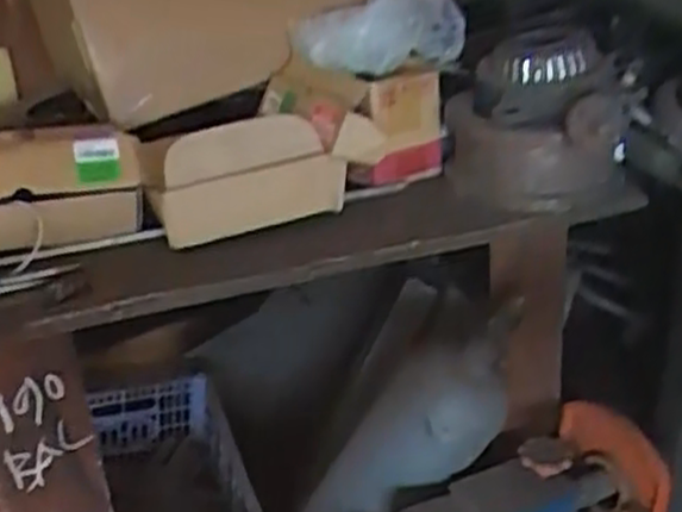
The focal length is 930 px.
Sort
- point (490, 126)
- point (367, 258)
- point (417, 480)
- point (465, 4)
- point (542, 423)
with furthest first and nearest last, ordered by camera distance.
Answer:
point (465, 4), point (542, 423), point (417, 480), point (490, 126), point (367, 258)

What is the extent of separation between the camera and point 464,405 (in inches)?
46.12

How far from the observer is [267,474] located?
1.79 metres

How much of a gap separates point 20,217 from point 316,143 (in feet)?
1.14

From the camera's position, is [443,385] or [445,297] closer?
[443,385]

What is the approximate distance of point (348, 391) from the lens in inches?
64.17

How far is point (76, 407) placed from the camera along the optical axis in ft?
3.31

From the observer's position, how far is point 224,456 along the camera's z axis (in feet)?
5.09

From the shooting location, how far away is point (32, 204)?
1025mm

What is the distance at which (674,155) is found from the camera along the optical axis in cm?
118.8

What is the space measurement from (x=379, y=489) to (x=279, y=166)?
19.29 inches

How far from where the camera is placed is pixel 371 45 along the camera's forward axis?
46.54 inches

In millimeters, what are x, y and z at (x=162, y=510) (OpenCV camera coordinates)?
(-293, 417, 1518)

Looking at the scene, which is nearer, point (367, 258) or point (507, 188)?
point (367, 258)

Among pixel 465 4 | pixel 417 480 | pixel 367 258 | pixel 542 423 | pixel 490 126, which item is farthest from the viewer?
pixel 465 4

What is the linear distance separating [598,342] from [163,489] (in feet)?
2.52

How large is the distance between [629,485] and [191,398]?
775 mm

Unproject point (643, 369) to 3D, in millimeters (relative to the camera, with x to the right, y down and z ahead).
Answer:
(435, 164, 1365)

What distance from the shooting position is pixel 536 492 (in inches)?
45.32

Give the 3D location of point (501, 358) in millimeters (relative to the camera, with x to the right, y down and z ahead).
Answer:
(194, 124, 1137)

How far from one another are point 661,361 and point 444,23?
0.55 metres

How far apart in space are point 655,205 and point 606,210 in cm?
28.0

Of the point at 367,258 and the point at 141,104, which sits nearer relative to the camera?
the point at 367,258
